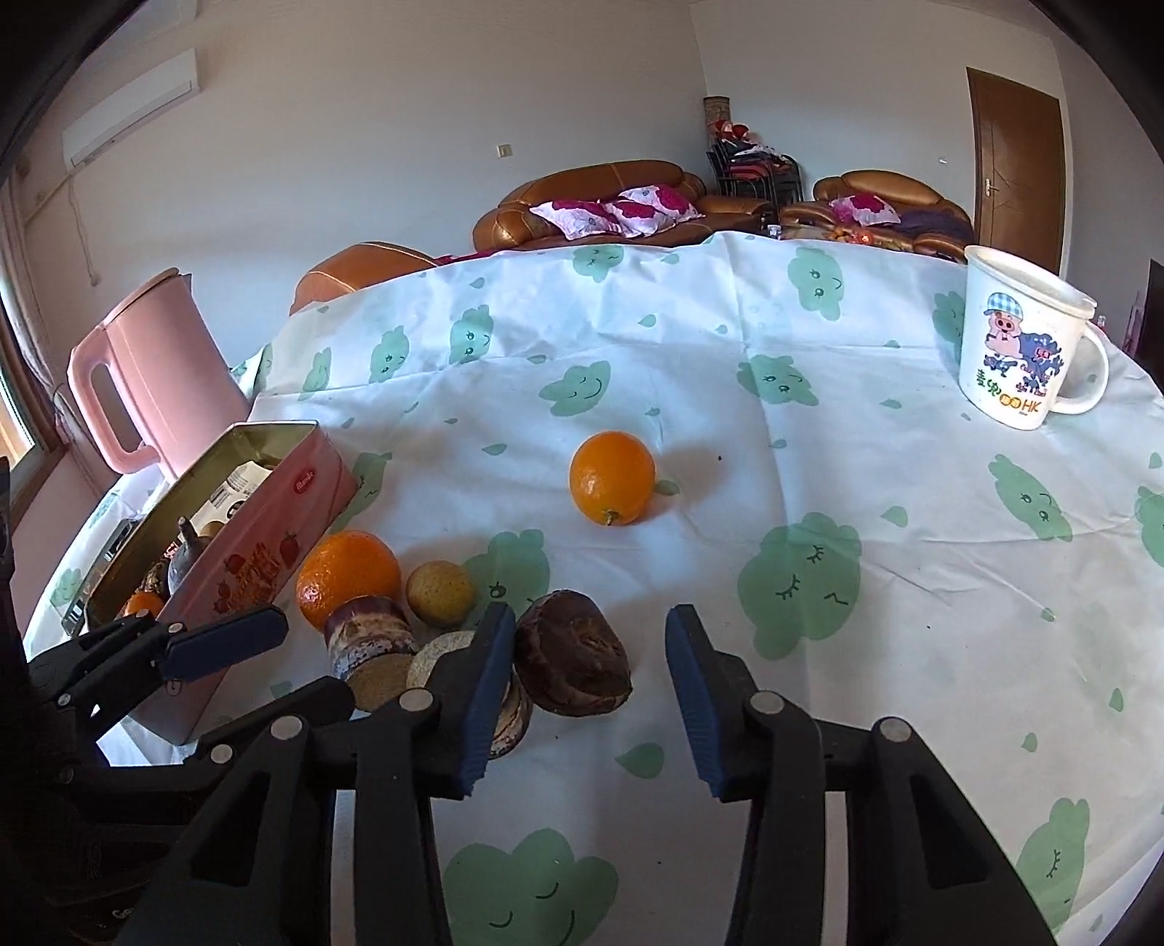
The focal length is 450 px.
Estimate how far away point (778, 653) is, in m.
0.129
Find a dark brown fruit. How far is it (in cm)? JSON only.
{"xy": [572, 665], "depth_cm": 11.6}
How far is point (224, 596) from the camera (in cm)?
16.1
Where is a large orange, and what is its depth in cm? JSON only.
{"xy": [612, 471], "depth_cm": 17.4}
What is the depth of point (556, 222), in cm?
211.4
